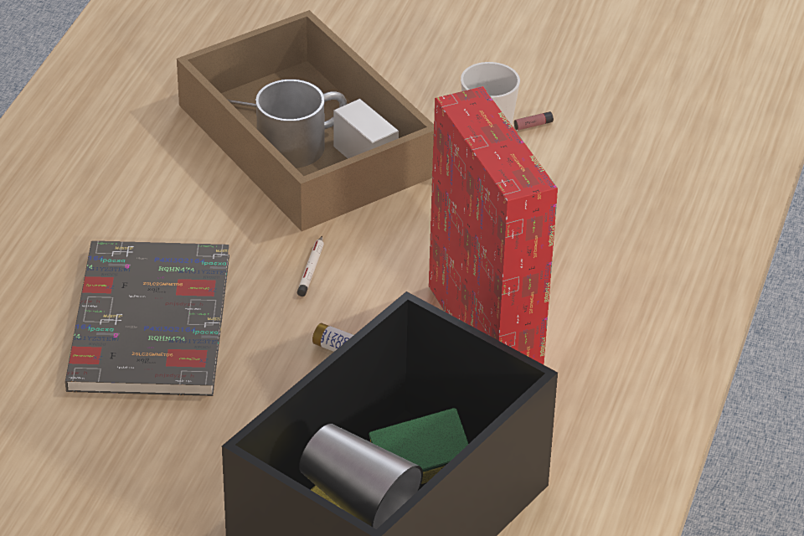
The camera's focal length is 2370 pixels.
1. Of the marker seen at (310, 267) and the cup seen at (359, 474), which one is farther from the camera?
marker
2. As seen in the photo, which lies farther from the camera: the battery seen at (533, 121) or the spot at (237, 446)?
battery seen at (533, 121)
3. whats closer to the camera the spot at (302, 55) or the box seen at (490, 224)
box seen at (490, 224)
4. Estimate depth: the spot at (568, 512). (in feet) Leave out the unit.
8.3
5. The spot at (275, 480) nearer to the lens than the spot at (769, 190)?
yes
